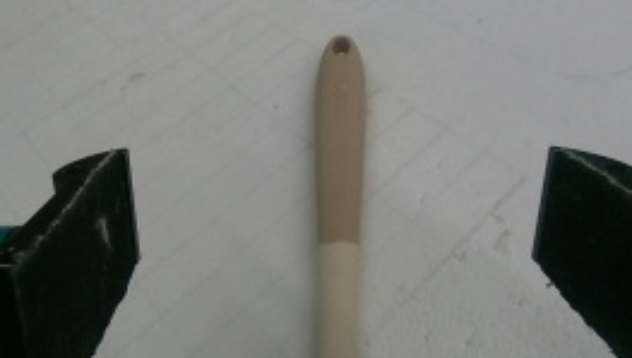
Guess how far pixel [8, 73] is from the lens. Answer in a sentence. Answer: The distance between the camera and pixel [8, 73] comes out to 11 in.
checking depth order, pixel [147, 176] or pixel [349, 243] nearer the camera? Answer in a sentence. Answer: Of pixel [147, 176] and pixel [349, 243], the camera is closer to pixel [349, 243].
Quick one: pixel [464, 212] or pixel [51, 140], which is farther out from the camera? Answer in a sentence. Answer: Of the two, pixel [51, 140] and pixel [464, 212], the farther is pixel [51, 140].
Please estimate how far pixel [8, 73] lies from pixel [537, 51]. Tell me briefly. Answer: Going straight from pixel [8, 73] to pixel [537, 51] covers 11 in.
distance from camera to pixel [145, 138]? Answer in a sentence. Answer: Seen from the camera, pixel [145, 138] lies at a depth of 10 in.
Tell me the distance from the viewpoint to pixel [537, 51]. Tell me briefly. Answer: The distance from the camera to pixel [537, 51] is 10 in.
